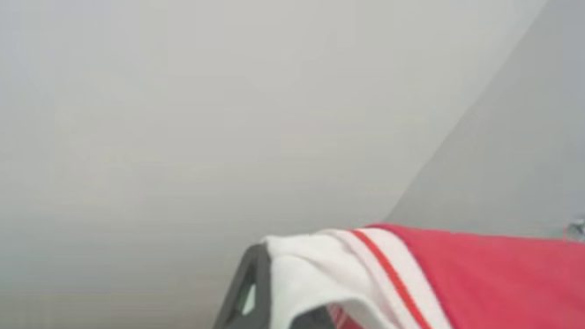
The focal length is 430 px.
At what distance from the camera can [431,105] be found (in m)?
0.57

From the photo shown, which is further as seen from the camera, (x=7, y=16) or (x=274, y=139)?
(x=274, y=139)

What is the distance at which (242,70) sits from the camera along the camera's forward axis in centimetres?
41.6

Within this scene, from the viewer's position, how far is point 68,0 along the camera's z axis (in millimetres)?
310

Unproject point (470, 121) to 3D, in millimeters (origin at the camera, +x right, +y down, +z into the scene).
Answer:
(248, -60, 617)

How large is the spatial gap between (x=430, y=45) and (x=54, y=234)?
1.484 feet

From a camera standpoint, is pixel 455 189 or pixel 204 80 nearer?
pixel 204 80

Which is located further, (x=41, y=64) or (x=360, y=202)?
(x=360, y=202)

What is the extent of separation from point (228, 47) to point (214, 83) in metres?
0.04

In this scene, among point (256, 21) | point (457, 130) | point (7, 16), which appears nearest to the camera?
point (7, 16)

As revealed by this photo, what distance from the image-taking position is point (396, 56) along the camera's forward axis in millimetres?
493

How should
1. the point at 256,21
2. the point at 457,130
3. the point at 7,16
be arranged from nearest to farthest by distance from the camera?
the point at 7,16, the point at 256,21, the point at 457,130

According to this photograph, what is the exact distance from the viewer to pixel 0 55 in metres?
0.31

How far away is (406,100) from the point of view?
542 mm

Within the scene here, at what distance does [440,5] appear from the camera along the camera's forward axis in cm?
47.1

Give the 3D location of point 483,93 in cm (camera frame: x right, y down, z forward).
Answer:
(25.5, -9.4, 59.3)

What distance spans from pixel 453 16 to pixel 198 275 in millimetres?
438

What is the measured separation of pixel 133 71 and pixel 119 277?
26.3cm

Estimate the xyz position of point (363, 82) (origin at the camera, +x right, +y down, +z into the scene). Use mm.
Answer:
(80, -91, 495)

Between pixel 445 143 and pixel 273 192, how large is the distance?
10.38 inches

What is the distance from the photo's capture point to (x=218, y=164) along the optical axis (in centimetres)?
47.5

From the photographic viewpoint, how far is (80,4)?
316 millimetres

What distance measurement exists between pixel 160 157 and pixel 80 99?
3.86 inches
